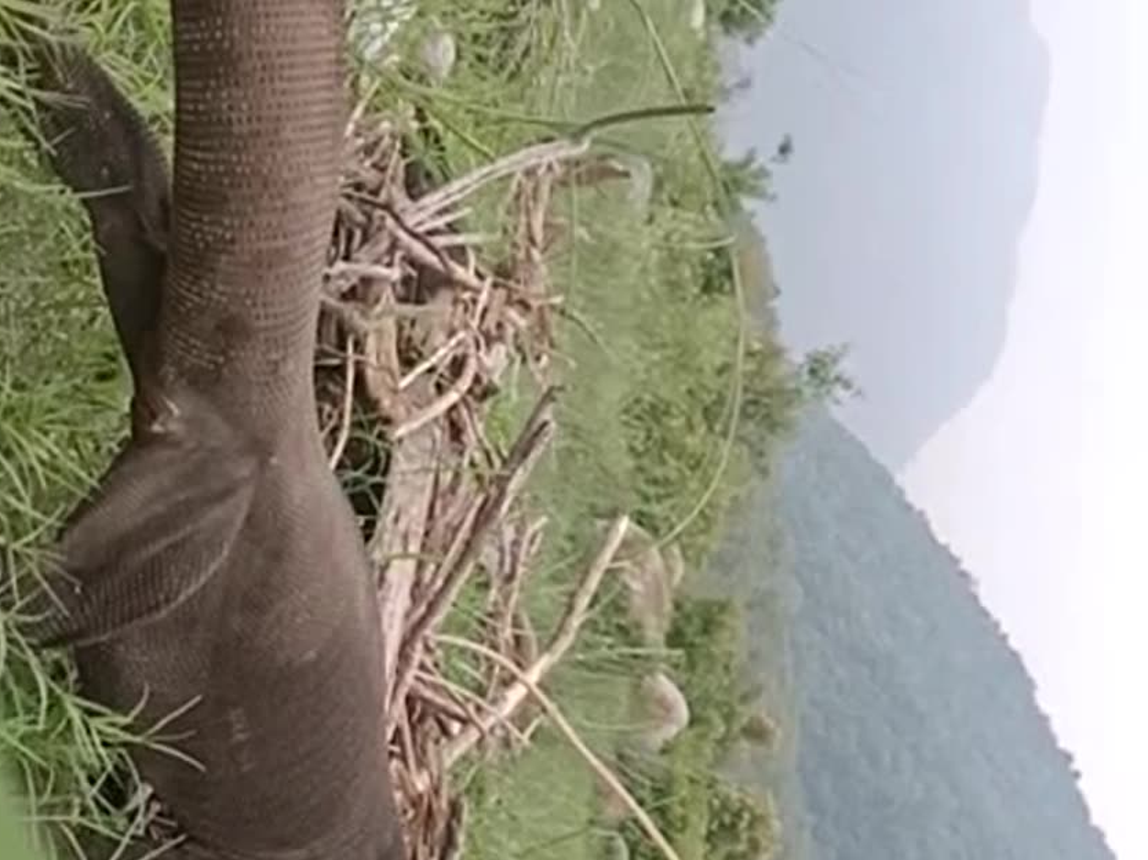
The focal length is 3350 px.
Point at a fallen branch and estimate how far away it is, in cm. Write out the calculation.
Location: (474, 539)
Edges: (390, 704), (553, 390)
Span in the image = √((553 - 390)² + (704 - 390)²) = 354 px
Actual span ≈ 34.0 cm
Depth = focal length × actual span / span in the image = 3350 × 34.0 / 354 = 321.8 cm
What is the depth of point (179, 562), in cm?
264.2
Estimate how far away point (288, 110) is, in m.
2.423
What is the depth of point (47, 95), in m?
2.614
